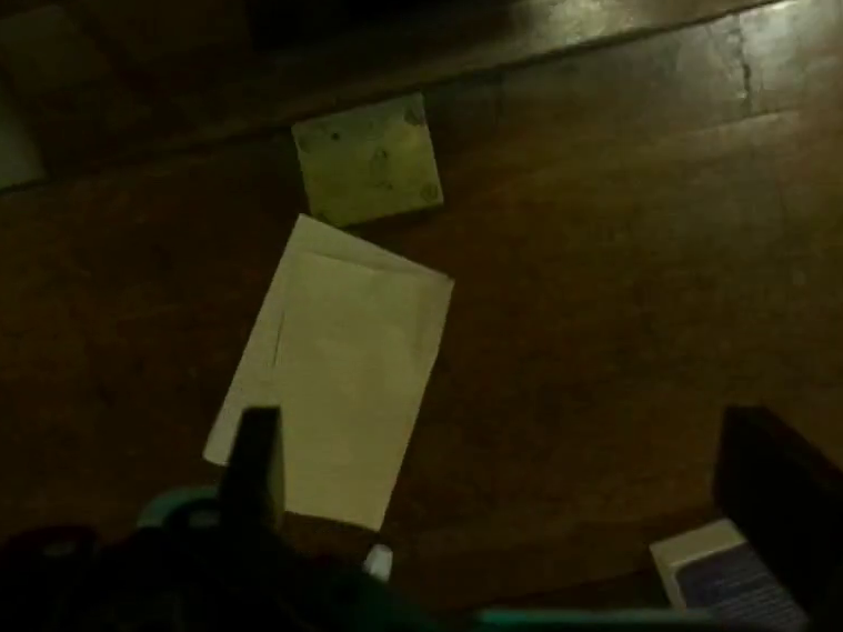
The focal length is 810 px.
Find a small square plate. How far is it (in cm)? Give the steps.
Pixel: (371, 169)
Endpoints: (302, 177), (433, 148)
Size in the image = sqrt((433 - 302)**2 + (177 - 148)**2) = 134 px
Real size ~ 7.6 cm
Distance = focal length * real size / size in the image = 810 * 7.6 / 134 = 45.9 cm
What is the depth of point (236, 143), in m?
0.474
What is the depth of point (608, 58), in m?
0.448
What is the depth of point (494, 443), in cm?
50.6
